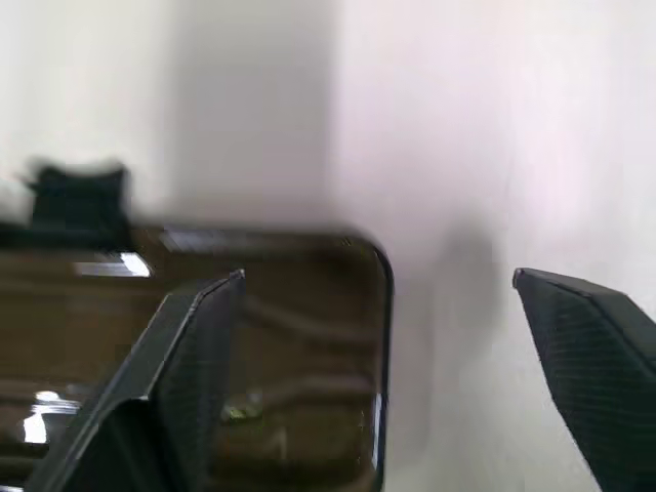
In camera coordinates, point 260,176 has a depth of 0.123 m.
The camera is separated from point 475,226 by 0.115 m.
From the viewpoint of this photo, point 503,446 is 0.107 m away.
